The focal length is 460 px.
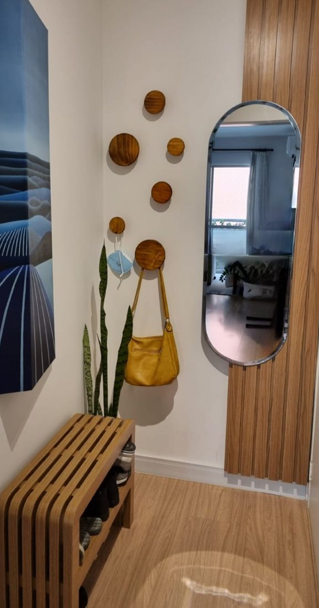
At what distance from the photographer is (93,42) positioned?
2117mm

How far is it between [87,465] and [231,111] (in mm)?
1648

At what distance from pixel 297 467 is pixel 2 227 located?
1858 millimetres

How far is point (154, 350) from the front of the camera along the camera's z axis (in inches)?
92.5

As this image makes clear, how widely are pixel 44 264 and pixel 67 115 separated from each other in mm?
662

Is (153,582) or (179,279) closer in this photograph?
(153,582)

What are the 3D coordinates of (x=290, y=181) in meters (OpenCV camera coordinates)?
(0.60, -0.56, 2.12)

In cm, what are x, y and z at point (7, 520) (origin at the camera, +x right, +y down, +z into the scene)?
(-48, 69, 148)

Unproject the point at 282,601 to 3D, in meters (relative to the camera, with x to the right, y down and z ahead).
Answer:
(0.46, 1.11, 1.76)

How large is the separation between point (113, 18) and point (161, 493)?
2.37 meters

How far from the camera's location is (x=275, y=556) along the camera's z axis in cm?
198

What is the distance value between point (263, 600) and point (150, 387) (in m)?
1.07

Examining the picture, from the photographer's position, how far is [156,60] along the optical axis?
7.17 feet

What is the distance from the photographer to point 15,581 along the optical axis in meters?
1.49

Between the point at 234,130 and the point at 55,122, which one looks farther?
the point at 234,130

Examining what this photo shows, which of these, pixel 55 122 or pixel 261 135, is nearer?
pixel 55 122

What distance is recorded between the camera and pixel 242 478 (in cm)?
246

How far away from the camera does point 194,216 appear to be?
2.27m

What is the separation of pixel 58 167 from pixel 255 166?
92 centimetres

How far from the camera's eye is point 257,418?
2362mm

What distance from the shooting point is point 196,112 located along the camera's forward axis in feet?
7.15
